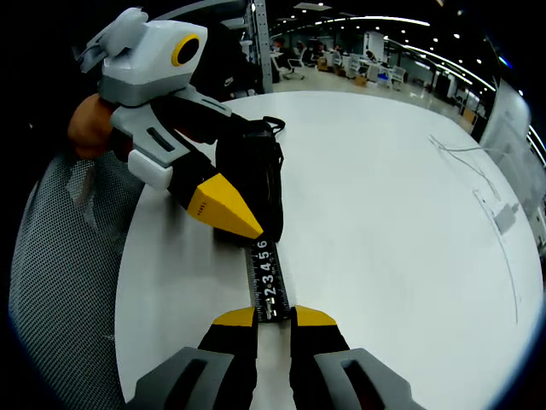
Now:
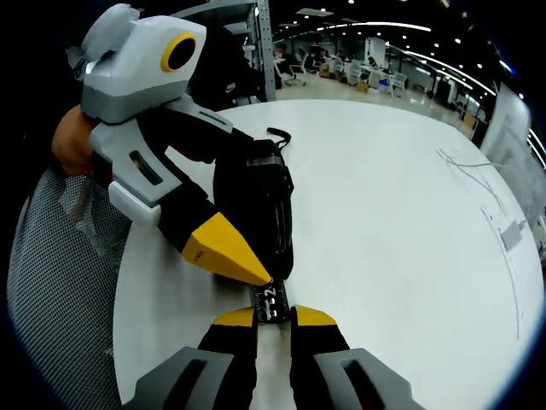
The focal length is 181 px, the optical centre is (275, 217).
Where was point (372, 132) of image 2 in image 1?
[365, 121]
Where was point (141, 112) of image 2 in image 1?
[153, 98]
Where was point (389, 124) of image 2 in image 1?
[383, 114]
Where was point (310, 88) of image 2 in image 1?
[309, 81]
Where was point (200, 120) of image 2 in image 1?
[203, 106]
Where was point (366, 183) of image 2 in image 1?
[357, 165]
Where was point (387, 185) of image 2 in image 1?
[378, 168]
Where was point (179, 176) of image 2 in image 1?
[188, 146]
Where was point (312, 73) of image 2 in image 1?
[310, 67]
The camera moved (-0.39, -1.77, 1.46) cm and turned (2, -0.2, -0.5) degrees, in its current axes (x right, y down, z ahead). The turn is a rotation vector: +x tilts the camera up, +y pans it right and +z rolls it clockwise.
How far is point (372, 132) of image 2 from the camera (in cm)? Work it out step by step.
Match in image 1: (365, 121)
Lens distortion: too large to triangulate
Estimated depth: about 29.2 cm
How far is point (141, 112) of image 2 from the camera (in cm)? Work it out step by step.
Match in image 1: (153, 98)
Lens distortion: too large to triangulate
Estimated depth: about 8.4 cm
